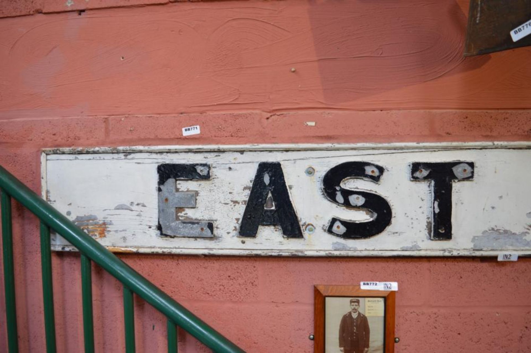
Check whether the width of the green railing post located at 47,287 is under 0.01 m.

no

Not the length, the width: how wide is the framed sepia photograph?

The framed sepia photograph: about 0.256 m.

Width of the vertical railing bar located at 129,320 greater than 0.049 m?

no

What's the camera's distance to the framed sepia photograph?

That's 1.164 m.

